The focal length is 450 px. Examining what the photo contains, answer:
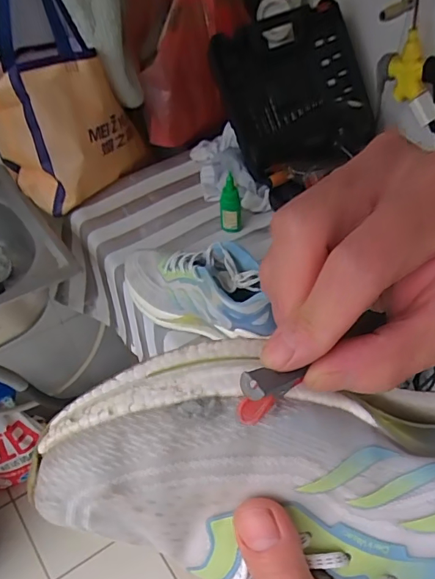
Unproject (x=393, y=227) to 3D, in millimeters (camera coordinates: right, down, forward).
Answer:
(61, -17, 163)

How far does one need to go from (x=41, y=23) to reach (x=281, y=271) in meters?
0.890

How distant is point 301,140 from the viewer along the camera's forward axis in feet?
2.911

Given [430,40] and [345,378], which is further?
[430,40]

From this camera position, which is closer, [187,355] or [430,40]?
[187,355]

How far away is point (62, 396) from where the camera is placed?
1.352 meters

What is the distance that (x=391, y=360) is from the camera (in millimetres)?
172

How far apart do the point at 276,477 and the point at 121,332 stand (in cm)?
83.3

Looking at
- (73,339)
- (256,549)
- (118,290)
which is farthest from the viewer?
(73,339)

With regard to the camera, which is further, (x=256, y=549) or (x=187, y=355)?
(x=187, y=355)

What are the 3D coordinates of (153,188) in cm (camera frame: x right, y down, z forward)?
(-12.6, -17.6, 98.9)

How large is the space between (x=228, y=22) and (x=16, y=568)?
146.0 cm

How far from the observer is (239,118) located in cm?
99.3

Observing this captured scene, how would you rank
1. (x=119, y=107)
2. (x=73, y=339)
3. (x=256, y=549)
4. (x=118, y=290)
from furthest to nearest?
1. (x=73, y=339)
2. (x=119, y=107)
3. (x=118, y=290)
4. (x=256, y=549)

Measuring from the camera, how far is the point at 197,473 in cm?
16.7

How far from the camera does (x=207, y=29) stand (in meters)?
1.007

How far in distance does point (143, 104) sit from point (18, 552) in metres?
1.225

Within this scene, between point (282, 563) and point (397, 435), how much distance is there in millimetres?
77

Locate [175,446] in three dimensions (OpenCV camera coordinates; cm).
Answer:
(-1.6, 6.3, 16.8)

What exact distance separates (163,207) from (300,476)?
2.668 feet

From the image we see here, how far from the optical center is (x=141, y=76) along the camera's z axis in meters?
0.962

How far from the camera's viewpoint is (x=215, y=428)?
0.171 meters

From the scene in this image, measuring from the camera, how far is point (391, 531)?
0.174 m
